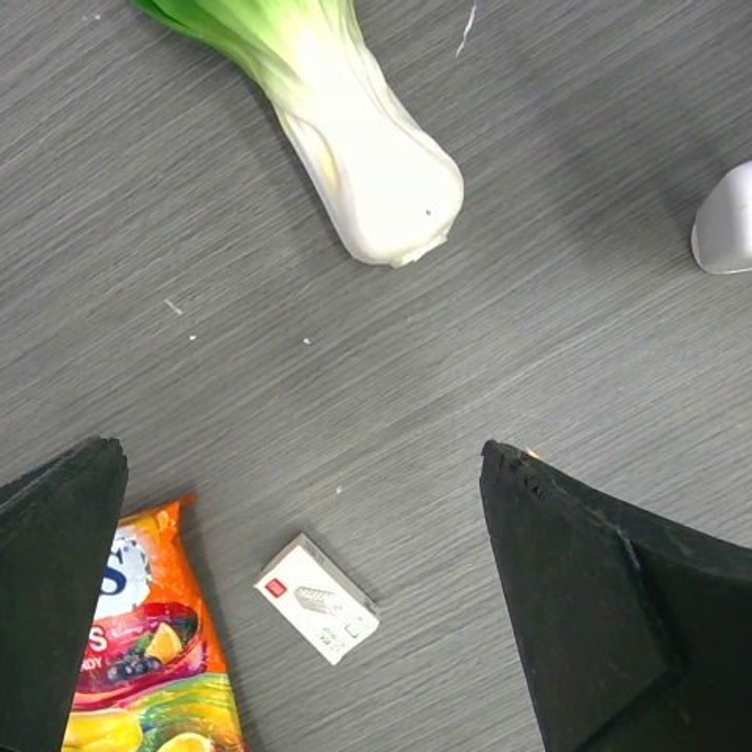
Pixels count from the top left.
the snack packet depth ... 284 millimetres
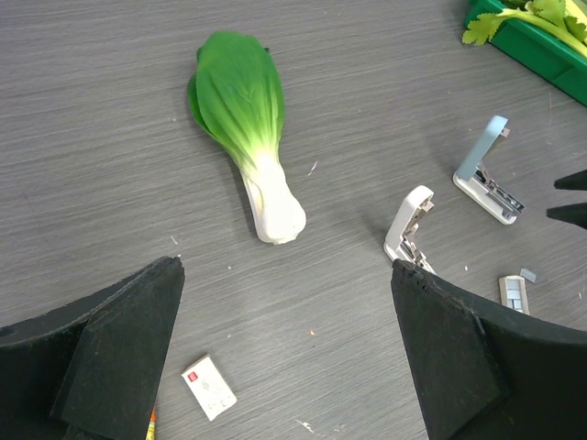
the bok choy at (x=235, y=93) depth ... 378 millimetres
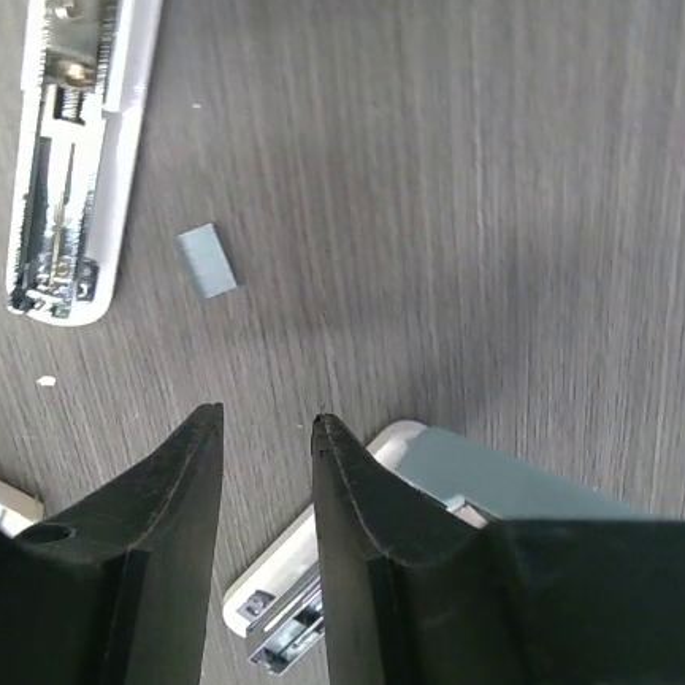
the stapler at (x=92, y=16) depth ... 133 millimetres
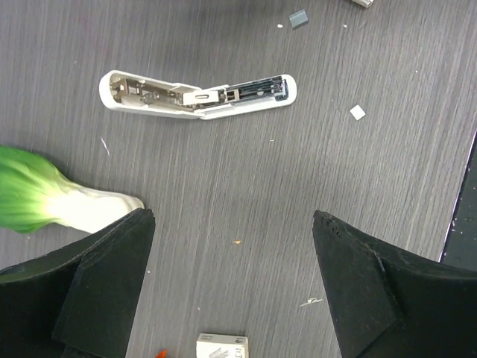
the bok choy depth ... 311 millimetres
